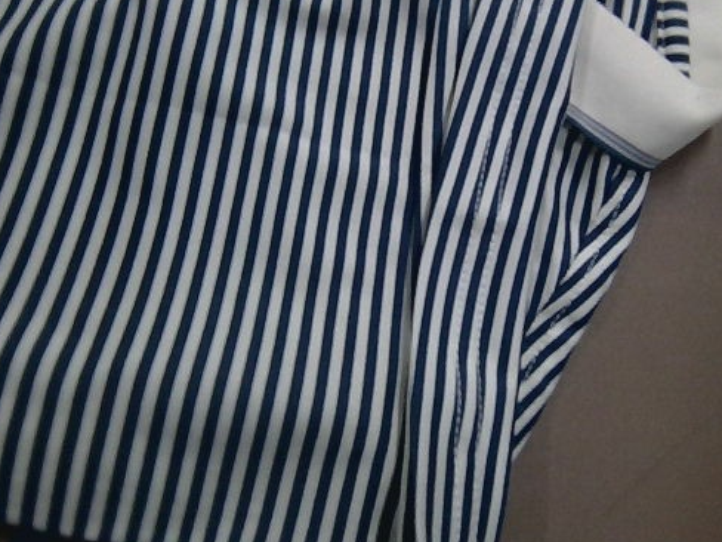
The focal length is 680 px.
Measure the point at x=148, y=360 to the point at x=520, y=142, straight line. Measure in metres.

0.122 metres

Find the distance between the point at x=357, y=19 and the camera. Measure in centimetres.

21.3 centimetres

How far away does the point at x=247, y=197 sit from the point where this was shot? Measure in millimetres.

197 millimetres

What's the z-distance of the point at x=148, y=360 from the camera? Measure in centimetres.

18.3 centimetres

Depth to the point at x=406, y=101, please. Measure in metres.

0.210 metres

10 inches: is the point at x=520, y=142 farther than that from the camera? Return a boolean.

false

